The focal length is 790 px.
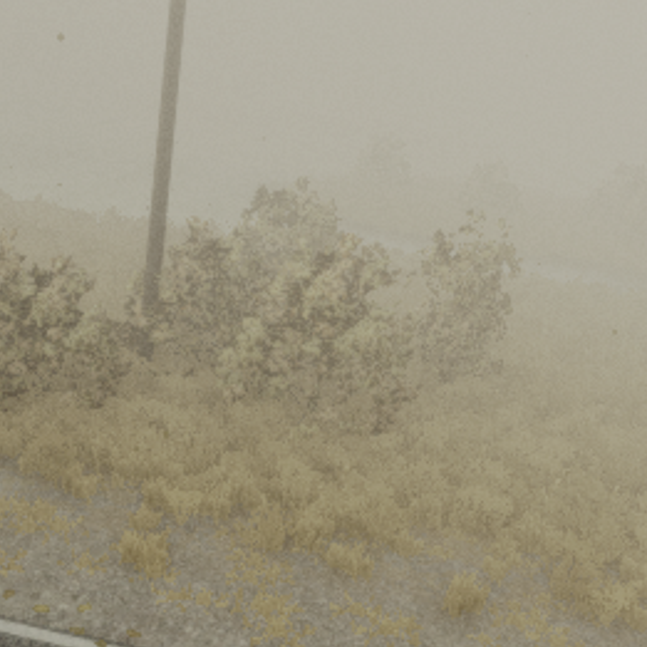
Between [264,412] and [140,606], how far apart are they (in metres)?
4.58

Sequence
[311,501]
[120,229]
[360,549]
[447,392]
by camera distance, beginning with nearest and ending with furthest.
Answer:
1. [360,549]
2. [311,501]
3. [447,392]
4. [120,229]

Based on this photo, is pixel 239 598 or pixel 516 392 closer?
pixel 239 598

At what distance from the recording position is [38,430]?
10578mm

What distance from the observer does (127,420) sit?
37.0ft

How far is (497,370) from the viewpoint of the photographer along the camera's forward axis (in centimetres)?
1503

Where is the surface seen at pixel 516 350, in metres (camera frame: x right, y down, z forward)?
(4.12, 0.67, 17.31)

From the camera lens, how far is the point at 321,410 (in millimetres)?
13109

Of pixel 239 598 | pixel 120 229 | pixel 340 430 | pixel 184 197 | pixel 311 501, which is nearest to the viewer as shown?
pixel 239 598

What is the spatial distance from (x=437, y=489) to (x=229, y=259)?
16.9 feet

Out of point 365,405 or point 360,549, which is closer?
point 360,549

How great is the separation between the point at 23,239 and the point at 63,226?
5.23 ft

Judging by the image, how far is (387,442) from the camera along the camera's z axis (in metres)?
11.6

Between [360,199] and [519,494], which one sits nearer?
[519,494]

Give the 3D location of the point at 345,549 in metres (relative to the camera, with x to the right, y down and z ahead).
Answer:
(0.24, 2.59, 8.81)

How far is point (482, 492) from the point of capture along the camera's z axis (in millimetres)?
10429

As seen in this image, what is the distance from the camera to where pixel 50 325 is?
11.5m

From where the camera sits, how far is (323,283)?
12.4m

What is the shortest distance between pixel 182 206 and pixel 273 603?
82.7ft

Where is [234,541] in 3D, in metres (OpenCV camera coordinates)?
(-1.05, 2.56, 8.95)
